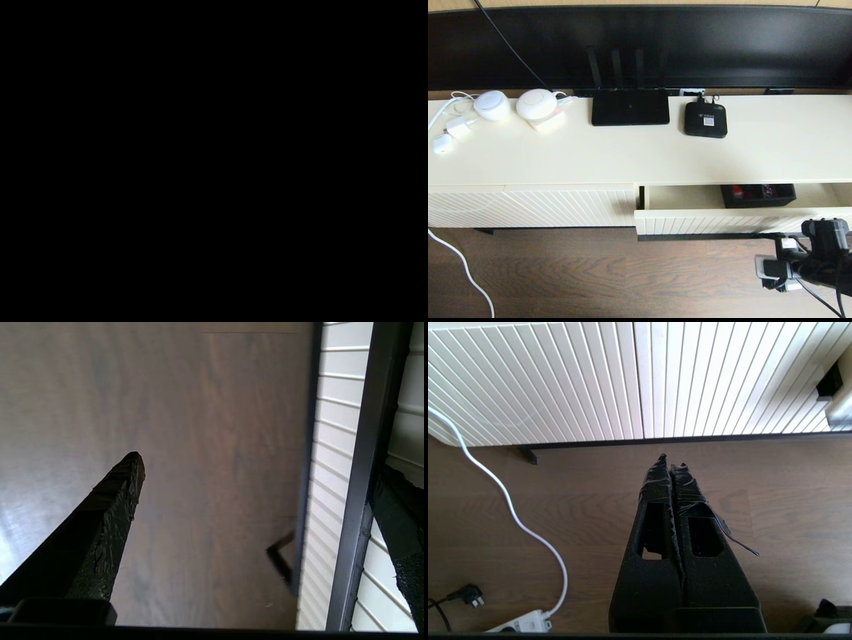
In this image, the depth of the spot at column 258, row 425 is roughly 39.0 centimetres.
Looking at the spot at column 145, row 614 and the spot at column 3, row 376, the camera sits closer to the spot at column 3, row 376.
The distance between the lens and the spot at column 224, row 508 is 43.2 centimetres.
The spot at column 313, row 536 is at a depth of 31.6 centimetres.
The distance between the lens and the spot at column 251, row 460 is 41.0 centimetres.
